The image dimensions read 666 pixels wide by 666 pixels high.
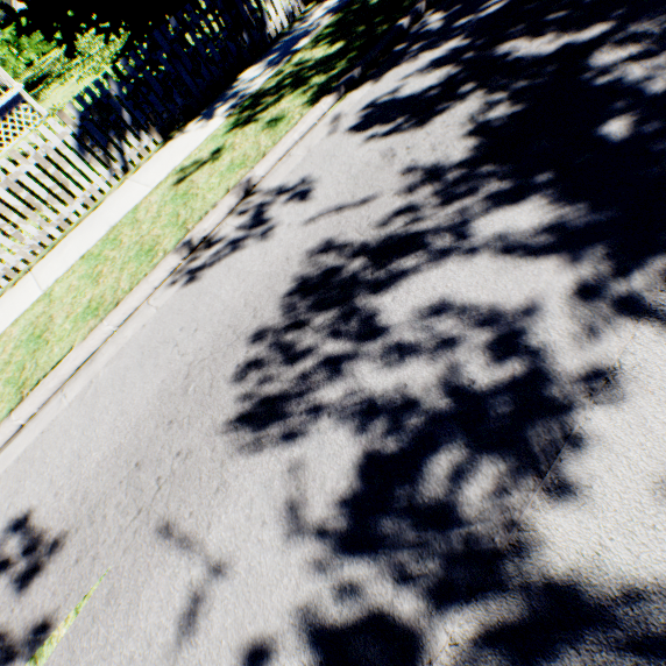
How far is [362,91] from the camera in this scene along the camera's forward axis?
16.9 feet

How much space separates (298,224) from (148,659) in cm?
373

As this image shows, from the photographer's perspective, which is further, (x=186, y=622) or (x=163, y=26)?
(x=163, y=26)

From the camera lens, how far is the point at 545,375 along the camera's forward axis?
7.14ft

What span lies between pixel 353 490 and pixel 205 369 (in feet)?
6.10

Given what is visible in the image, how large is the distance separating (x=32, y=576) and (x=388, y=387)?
322 cm

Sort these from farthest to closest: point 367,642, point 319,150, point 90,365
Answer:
point 319,150
point 90,365
point 367,642

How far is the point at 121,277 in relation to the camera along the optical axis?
4.88 meters

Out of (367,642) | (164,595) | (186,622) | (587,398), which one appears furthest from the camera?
(164,595)

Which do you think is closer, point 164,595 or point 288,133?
point 164,595

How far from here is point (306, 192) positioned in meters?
4.36

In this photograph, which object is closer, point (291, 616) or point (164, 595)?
point (291, 616)

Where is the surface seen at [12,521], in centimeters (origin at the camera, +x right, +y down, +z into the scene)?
(-291, 171, 347)

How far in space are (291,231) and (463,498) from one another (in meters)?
3.11

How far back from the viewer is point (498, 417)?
7.09 feet

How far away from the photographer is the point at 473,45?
4.58 m

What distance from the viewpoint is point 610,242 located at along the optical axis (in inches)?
96.5

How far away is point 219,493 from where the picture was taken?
2.70 m

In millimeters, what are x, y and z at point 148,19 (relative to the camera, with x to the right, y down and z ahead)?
(-3242, -5533, 6784)

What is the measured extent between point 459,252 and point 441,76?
2.92 meters

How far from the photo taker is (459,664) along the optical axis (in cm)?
167

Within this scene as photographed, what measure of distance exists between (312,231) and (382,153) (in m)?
1.23

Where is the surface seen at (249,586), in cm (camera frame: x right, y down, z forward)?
(-50, 154, 226)
